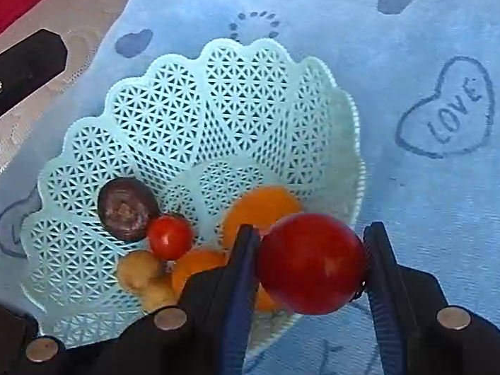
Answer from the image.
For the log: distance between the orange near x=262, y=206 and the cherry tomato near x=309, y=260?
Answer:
approx. 11.8 centimeters
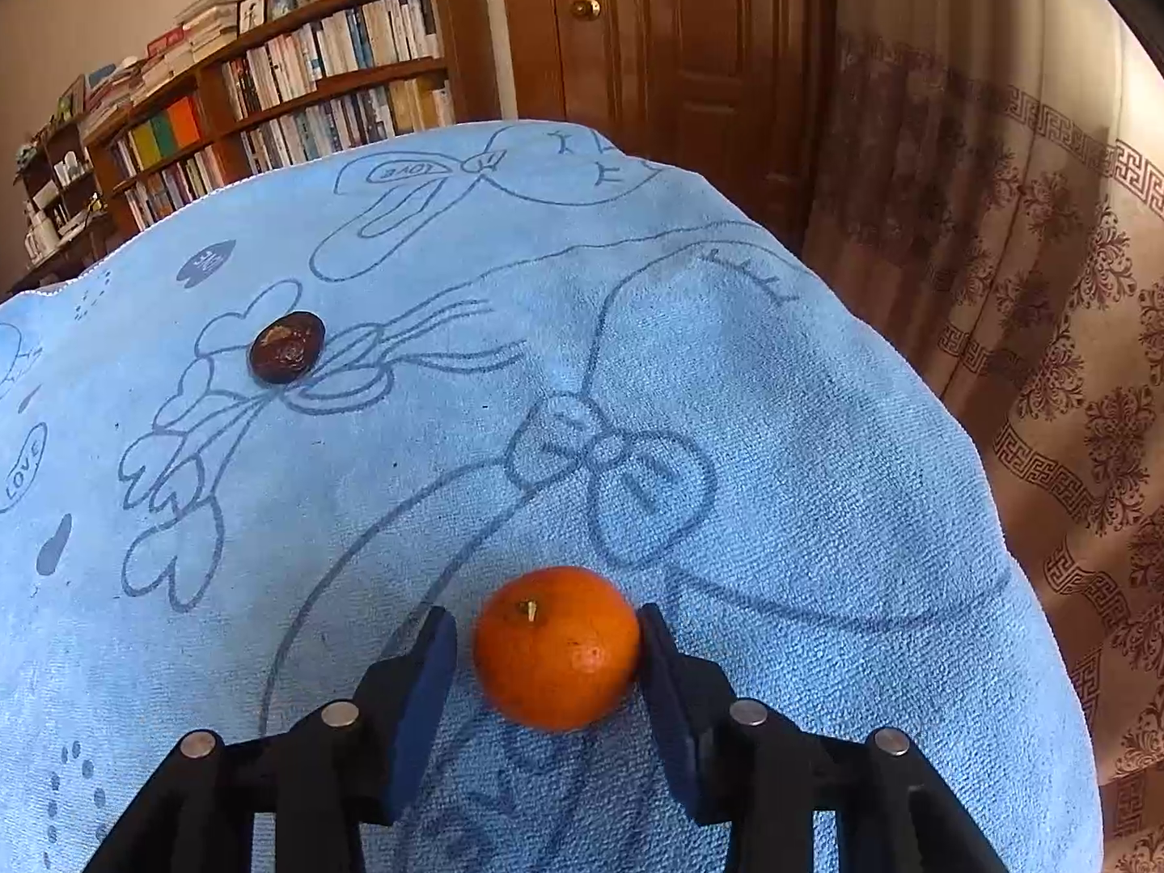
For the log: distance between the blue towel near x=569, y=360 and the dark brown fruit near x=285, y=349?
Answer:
approx. 12.7 centimeters
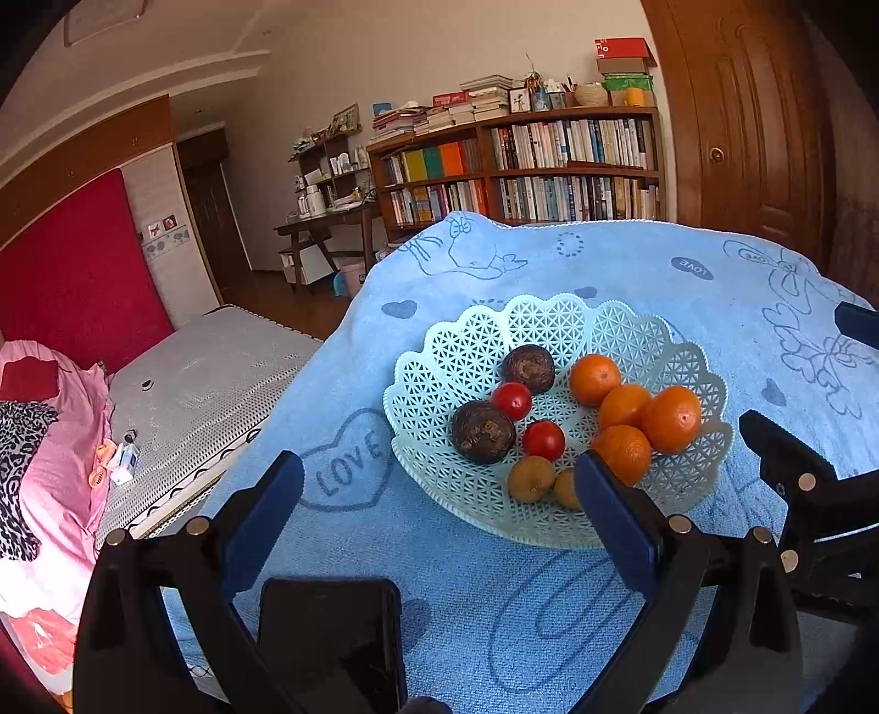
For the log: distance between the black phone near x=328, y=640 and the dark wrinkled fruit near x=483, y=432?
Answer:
approx. 14.8 centimeters
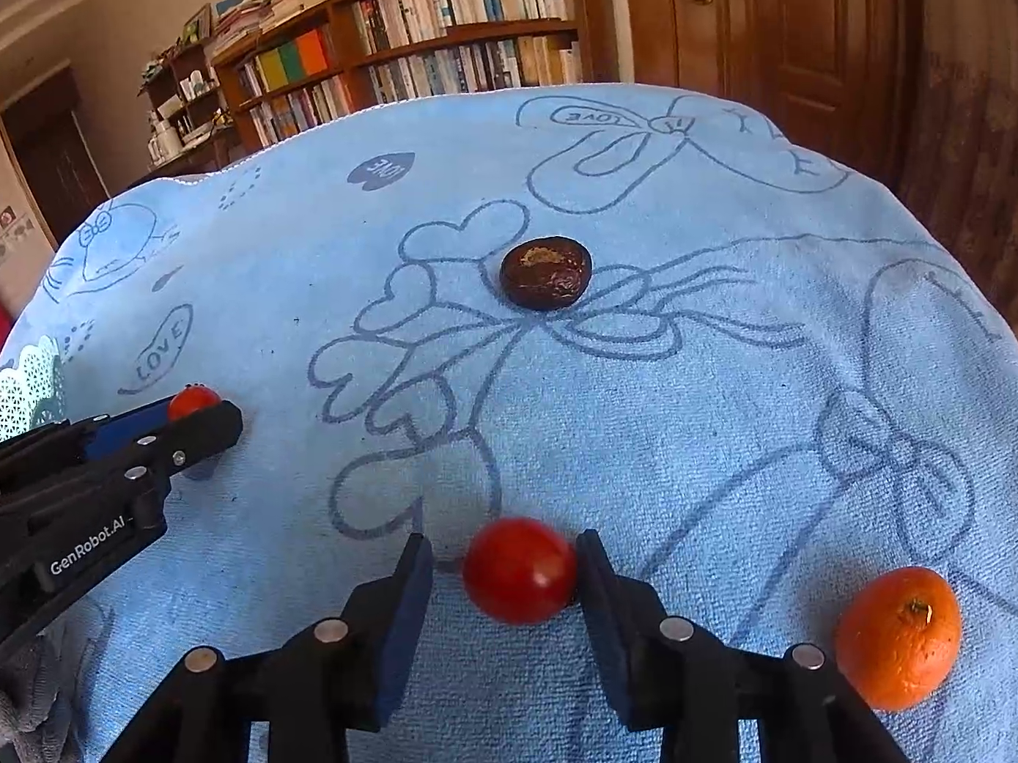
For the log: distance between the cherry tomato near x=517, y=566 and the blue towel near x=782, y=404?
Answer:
approx. 11.5 centimeters
